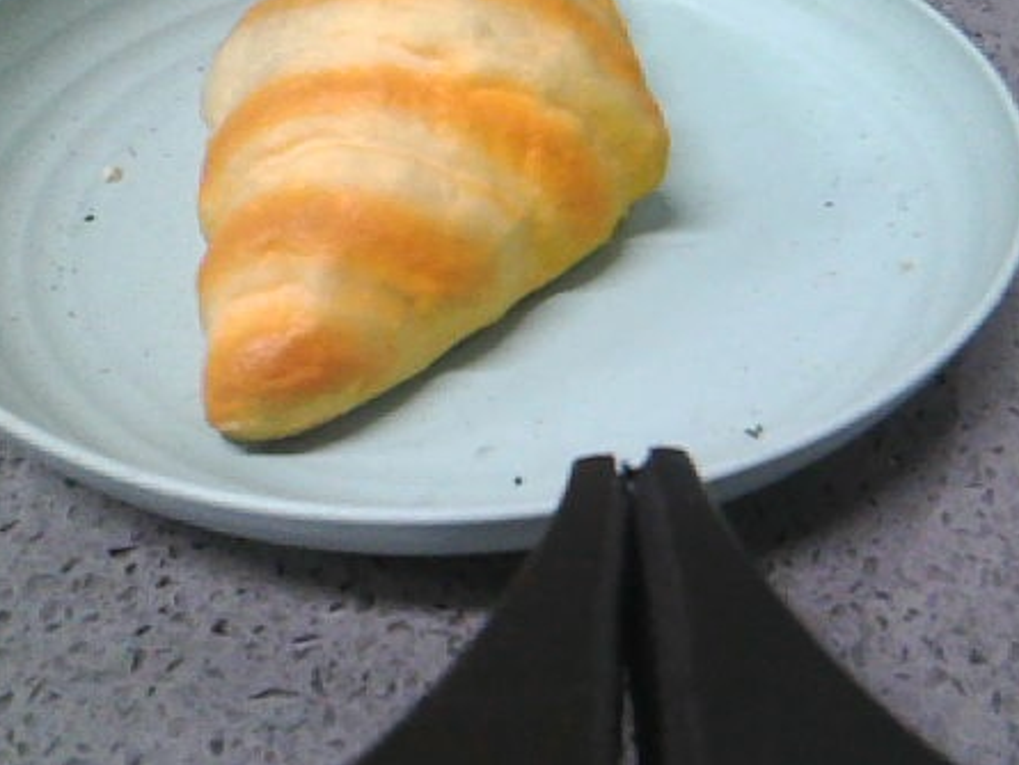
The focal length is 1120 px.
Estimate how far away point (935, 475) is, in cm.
18.2
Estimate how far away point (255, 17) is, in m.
0.210
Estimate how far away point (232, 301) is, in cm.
17.3
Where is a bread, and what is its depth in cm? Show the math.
Location: (433, 113)
Endpoints: (207, 251), (631, 39)
Apparent size = √((631 − 207)² + (251 − 39)²) = 474 px
True size ≈ 8.6 cm
Depth = focal length × true size / apparent size = 1120 × 8.6 / 474 = 20.3 cm
